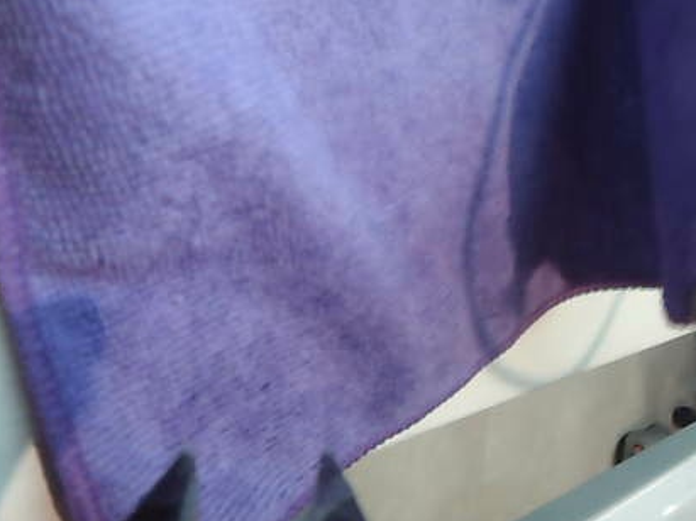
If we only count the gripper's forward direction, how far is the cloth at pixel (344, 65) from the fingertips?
Ignoring sideways offset, the cloth at pixel (344, 65) is ahead of the fingertips along the tool axis by 10.8 cm.

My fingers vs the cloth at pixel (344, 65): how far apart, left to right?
With respect to the gripper tips, the lateral displacement of the cloth at pixel (344, 65) is 1.1 cm to the right.

